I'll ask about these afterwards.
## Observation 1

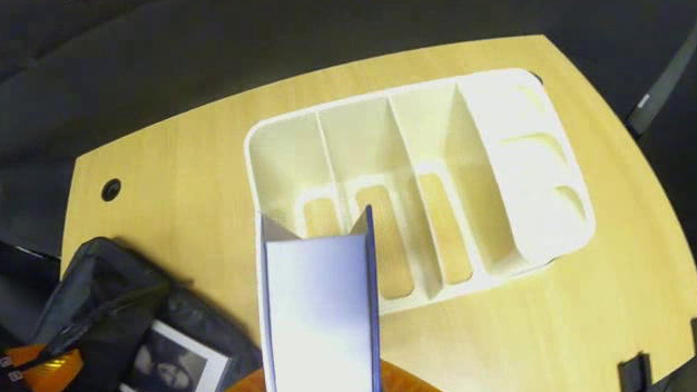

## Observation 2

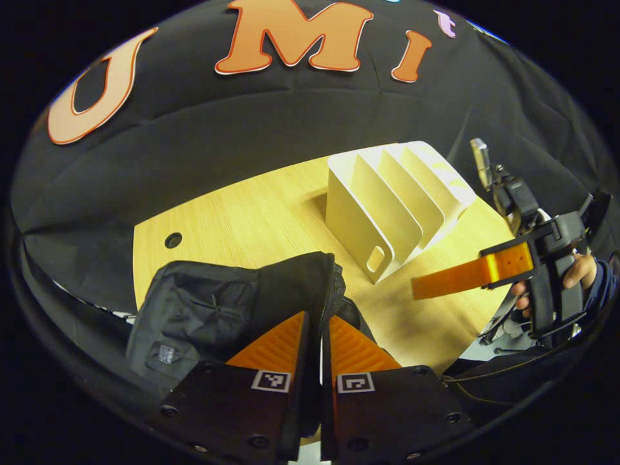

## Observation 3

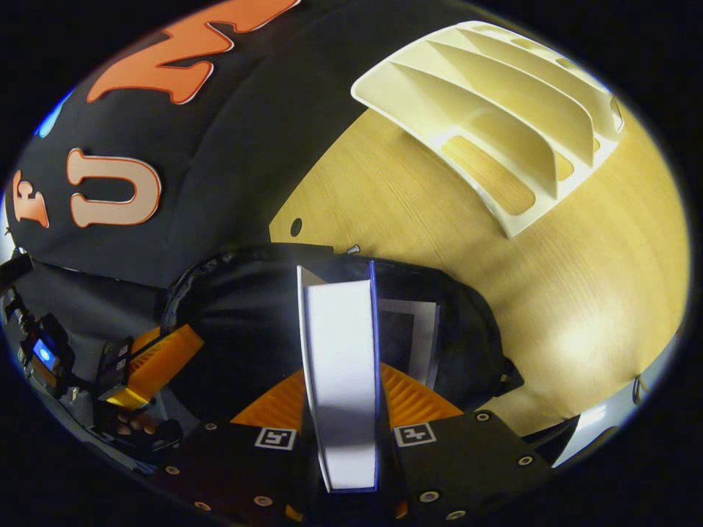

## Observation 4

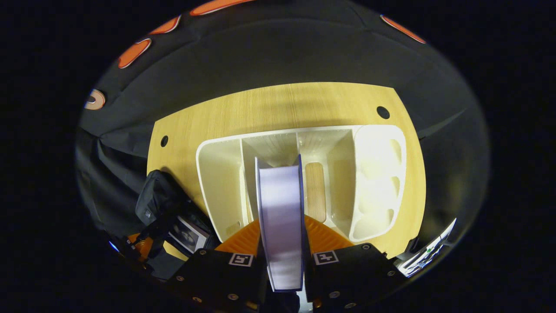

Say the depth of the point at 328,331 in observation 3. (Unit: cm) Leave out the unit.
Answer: 10.3
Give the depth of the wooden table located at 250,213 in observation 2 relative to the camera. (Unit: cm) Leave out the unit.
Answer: 54.4
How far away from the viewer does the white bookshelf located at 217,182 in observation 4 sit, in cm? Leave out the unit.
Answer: 25.6
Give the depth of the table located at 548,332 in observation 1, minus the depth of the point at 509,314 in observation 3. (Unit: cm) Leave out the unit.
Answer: 16.6
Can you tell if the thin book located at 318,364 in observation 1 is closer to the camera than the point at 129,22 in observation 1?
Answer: Yes.
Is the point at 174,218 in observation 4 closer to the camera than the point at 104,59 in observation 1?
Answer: Yes.
